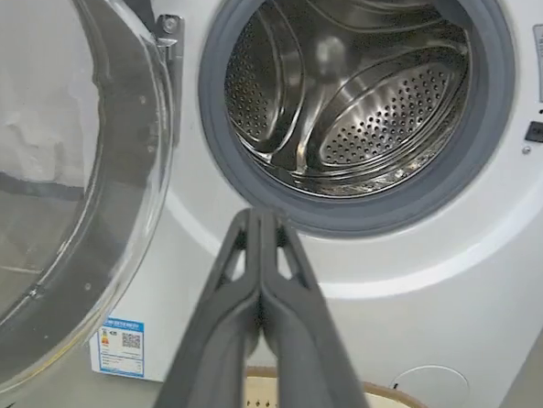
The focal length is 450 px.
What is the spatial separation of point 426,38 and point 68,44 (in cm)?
67.7

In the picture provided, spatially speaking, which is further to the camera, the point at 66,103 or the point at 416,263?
the point at 416,263

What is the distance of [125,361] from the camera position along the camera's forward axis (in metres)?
0.655

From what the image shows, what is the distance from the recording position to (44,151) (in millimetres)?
295

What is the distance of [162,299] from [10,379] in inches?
12.91

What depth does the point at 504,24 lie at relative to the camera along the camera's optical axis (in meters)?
0.436

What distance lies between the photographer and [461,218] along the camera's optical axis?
0.533 m

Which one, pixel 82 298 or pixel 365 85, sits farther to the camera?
pixel 365 85

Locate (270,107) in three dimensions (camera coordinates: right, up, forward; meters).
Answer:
(-0.005, 0.186, 0.863)

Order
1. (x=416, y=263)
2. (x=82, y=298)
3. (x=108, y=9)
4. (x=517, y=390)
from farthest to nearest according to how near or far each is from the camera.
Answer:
(x=517, y=390)
(x=416, y=263)
(x=82, y=298)
(x=108, y=9)

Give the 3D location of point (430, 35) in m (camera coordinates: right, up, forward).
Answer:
(0.282, 0.300, 0.785)

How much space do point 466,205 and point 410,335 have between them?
19.0cm

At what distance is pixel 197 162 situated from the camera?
52.6cm

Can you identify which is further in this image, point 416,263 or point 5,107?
point 416,263

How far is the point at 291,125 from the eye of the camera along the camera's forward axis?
34.58 inches

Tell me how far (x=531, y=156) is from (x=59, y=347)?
496 millimetres

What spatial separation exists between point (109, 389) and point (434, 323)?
489mm

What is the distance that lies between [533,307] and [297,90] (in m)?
0.531

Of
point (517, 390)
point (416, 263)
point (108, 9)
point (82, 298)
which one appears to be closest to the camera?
point (108, 9)

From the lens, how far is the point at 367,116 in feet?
2.793

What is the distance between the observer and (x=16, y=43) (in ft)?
0.850

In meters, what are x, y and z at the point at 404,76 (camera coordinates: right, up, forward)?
(0.242, 0.234, 0.816)

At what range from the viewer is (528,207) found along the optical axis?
50.8 cm
